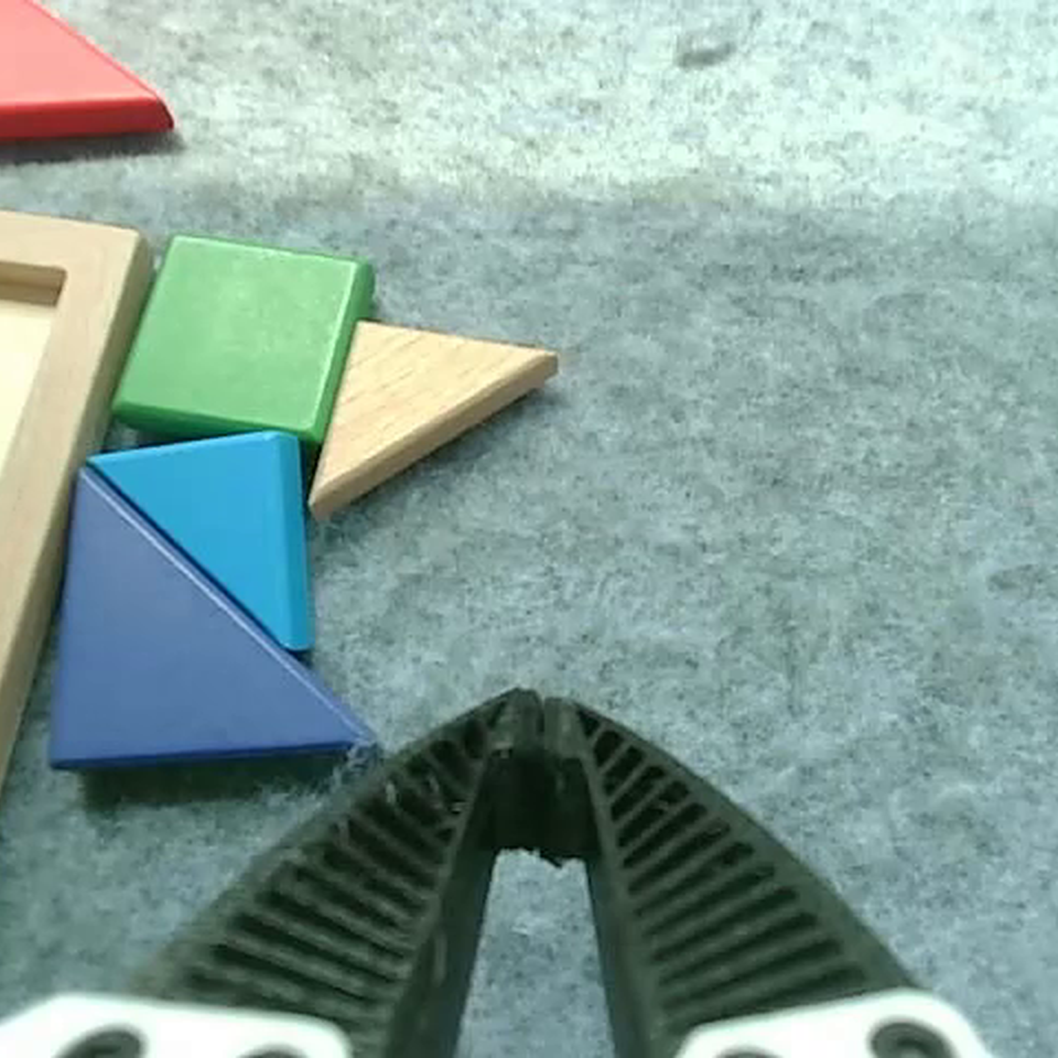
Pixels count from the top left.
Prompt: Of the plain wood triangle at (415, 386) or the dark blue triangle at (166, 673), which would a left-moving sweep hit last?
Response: the dark blue triangle

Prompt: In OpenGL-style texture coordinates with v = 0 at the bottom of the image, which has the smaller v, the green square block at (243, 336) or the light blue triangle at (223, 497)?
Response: the light blue triangle

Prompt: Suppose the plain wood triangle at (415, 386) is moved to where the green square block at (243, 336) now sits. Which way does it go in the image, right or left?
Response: left

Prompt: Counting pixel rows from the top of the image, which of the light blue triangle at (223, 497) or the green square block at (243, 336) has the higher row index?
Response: the light blue triangle

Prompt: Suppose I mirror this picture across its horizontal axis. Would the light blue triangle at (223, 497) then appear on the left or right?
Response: left

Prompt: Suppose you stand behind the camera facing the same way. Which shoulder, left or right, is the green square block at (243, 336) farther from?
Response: right

